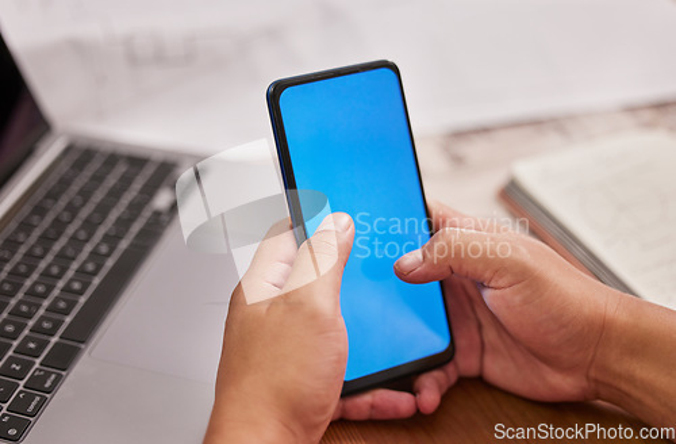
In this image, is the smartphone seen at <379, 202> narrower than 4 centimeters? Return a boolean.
false
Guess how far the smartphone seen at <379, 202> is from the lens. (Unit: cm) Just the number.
34.6
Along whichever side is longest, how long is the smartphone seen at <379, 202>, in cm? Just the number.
15.2
